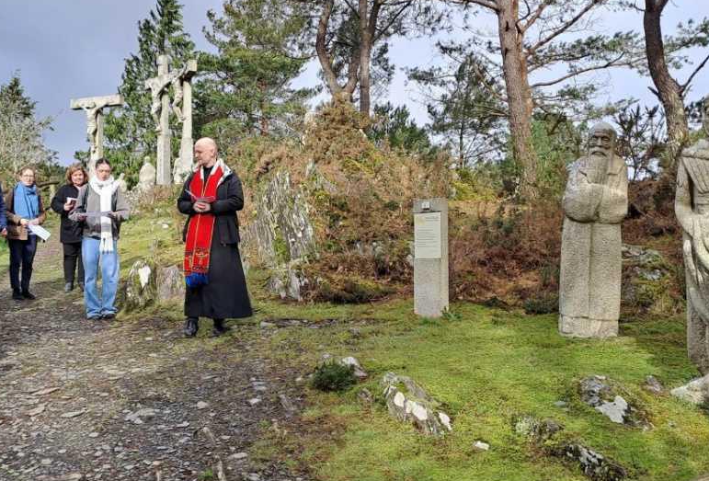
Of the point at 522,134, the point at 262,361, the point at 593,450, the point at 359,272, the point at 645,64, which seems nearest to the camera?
the point at 593,450

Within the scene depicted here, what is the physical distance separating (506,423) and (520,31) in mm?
12275

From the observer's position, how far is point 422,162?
12.9m

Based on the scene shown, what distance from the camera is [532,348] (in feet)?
21.2

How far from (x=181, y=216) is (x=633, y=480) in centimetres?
1388

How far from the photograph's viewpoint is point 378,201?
1066cm

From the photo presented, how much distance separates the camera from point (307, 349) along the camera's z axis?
276 inches

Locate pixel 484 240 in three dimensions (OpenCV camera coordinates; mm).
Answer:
(2057, 8, 10289)

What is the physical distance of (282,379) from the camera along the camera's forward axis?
19.6 ft

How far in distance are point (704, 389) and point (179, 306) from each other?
699cm

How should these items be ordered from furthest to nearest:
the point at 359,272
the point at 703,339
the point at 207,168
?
the point at 359,272
the point at 207,168
the point at 703,339

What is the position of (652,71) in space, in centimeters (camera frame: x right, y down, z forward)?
(600, -339, 1325)

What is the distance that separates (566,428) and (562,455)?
38cm

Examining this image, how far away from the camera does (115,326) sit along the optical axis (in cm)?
873

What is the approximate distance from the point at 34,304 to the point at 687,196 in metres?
9.47

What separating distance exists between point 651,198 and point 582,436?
24.2ft

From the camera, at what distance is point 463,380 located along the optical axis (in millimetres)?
5515

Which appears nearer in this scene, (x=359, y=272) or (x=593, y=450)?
(x=593, y=450)

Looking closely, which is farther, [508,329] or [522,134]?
[522,134]

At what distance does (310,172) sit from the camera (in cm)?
1120

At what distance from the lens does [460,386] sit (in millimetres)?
5354

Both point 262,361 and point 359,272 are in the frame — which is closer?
point 262,361

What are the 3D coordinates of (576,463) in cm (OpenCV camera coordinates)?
(140, 141, 402)
